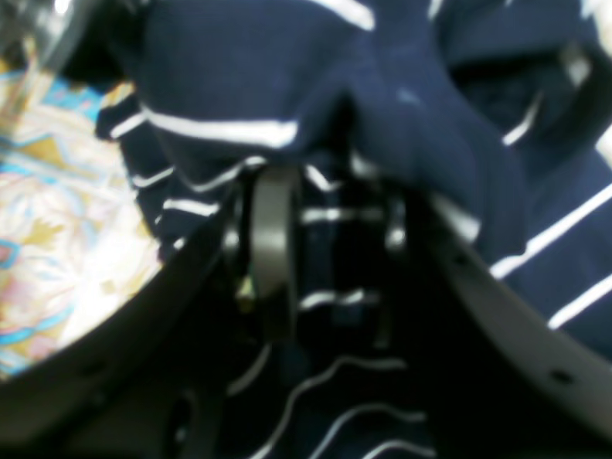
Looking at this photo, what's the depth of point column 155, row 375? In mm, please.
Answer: 64 millimeters.
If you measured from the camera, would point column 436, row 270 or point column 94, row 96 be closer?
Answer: Point column 436, row 270.
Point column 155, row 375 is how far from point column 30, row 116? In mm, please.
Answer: 187 millimeters.
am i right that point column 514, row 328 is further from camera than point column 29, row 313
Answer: No.
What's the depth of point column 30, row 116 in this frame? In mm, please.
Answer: 199 millimeters.
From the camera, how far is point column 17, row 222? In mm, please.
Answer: 204 millimeters.
